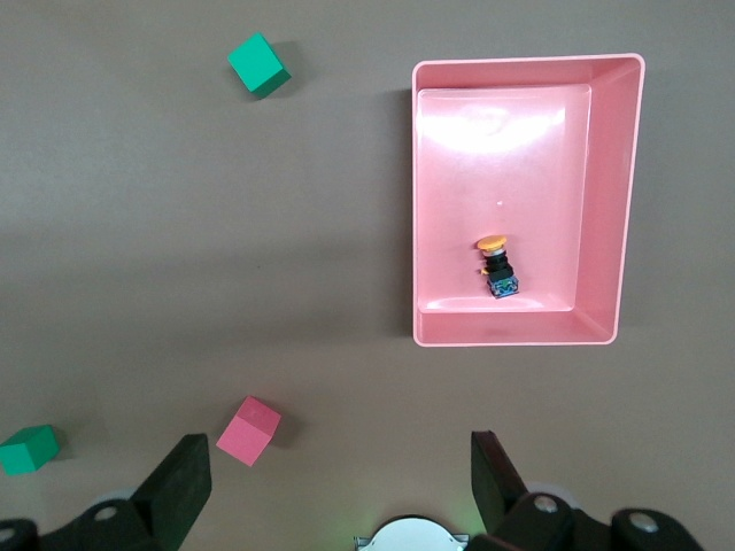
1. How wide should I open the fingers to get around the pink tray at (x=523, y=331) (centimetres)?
roughly 25.6 centimetres
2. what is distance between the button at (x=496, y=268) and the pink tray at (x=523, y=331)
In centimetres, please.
The distance is about 8.8 centimetres.
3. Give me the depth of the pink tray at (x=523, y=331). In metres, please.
0.569 metres or so.
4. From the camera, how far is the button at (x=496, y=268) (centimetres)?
I'd estimate 58.6 centimetres.
